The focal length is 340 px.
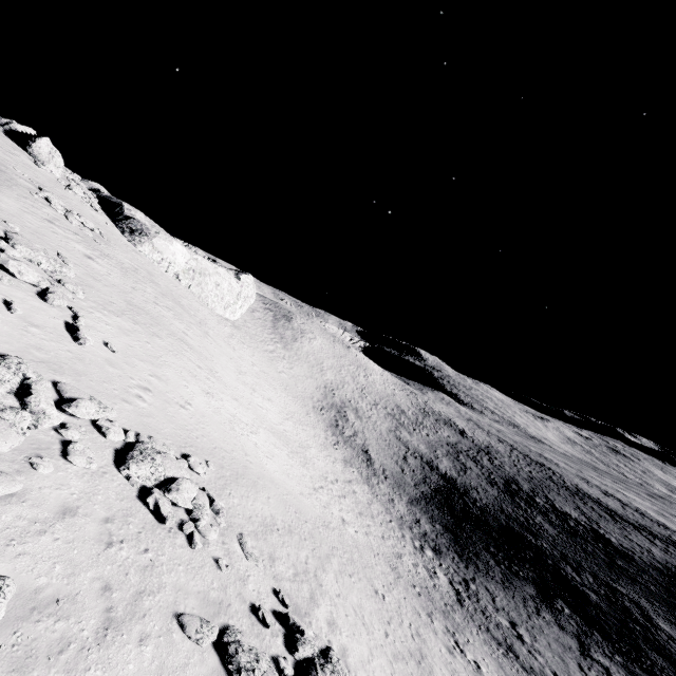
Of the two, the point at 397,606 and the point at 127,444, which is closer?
the point at 127,444

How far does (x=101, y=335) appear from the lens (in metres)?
16.2

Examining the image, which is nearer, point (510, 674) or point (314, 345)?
point (510, 674)

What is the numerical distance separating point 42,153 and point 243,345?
29.6m

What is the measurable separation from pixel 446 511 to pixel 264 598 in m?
40.2

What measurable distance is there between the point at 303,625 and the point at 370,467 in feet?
125

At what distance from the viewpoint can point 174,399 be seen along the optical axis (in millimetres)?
17531

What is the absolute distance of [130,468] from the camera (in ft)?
34.1

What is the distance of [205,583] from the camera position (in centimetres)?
928

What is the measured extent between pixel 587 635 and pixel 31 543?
40.4 metres

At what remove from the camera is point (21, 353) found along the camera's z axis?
10.9 meters

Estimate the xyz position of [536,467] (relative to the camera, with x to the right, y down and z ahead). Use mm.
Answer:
(44934, 29357, 76688)

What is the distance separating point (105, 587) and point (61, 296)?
43.1ft

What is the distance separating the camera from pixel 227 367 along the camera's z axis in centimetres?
3272

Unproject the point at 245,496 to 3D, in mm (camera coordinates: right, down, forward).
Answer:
(-4379, 7532, 16016)

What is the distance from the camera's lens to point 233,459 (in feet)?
59.6

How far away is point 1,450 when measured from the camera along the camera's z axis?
758 cm

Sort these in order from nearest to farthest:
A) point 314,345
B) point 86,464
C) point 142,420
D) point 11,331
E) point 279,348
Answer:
point 86,464
point 11,331
point 142,420
point 279,348
point 314,345

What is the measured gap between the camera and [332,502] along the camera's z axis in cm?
2819

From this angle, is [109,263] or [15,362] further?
[109,263]

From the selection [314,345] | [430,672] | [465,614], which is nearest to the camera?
[430,672]

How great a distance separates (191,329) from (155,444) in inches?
790

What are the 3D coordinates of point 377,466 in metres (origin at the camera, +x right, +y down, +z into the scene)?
(5.68, 18.39, 48.44)
